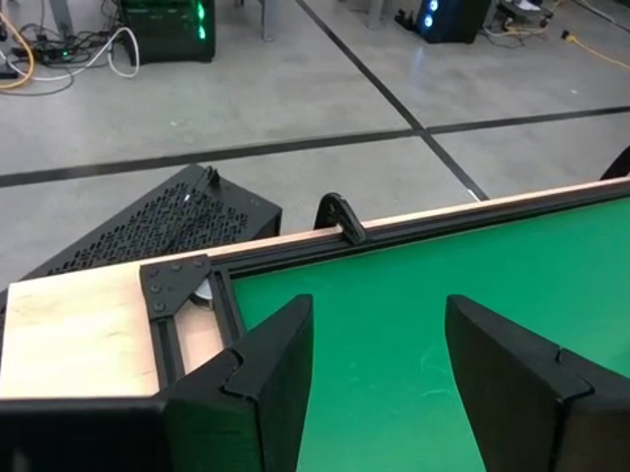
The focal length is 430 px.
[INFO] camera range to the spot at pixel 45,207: 63.2 inches.
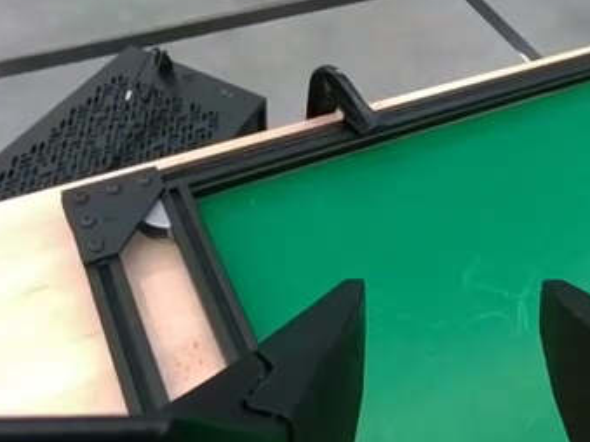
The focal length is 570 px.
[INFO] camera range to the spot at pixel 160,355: 14.2 inches.
